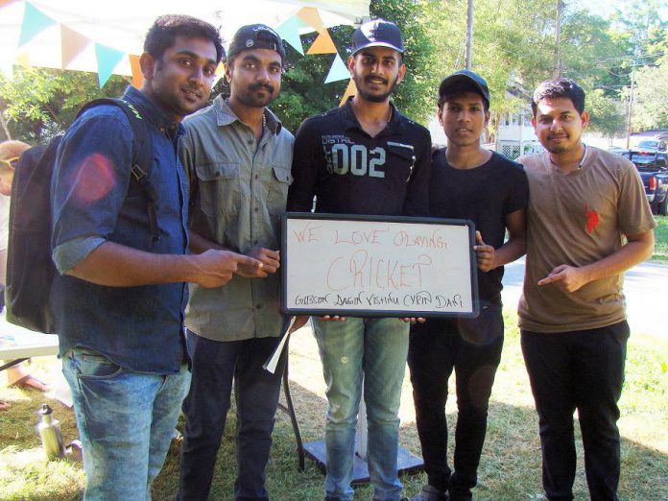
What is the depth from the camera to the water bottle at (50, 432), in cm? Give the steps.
Opposite edges: (42, 405), (58, 459)
Real size parallel to the image plane ~ 34.1 cm
Size in pixels = sqrt((58 - 42)**2 + (459 - 405)**2) = 56 px
Focal length ~ 590 px
Depth = focal length * real size / size in pixels = 590 * 34.1 / 56 = 359.3 cm
